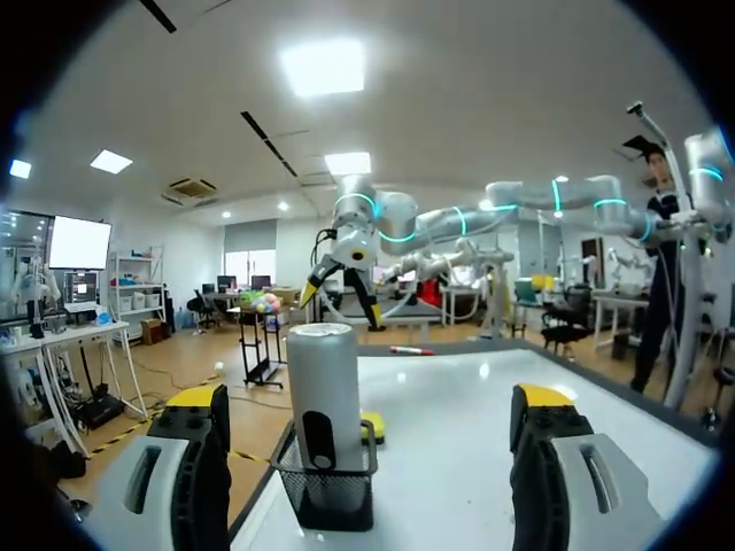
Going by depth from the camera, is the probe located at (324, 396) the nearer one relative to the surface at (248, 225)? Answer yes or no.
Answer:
Yes
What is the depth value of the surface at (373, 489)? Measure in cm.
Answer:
About 19.7 cm.
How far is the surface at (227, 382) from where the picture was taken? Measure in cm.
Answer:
198.2 cm, roughly.
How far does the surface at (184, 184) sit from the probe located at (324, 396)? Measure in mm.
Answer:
I'd say 4266 mm.
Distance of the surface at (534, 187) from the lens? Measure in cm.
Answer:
It's about 61.5 cm away.
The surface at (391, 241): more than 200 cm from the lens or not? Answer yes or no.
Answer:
No
